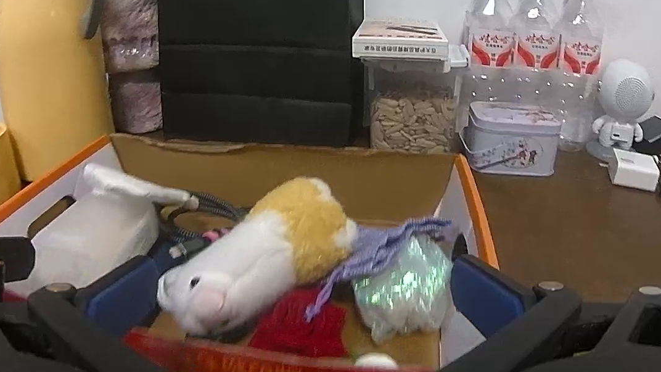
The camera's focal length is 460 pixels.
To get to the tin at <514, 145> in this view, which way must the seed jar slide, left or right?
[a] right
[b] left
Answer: [a]
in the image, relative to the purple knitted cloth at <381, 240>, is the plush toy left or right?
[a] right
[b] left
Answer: [b]
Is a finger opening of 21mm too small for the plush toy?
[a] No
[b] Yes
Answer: [b]
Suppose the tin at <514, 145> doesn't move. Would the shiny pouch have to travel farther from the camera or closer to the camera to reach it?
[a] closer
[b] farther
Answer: [b]
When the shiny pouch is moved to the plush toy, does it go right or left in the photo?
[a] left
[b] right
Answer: [a]
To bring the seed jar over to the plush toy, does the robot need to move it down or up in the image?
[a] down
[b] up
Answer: [a]
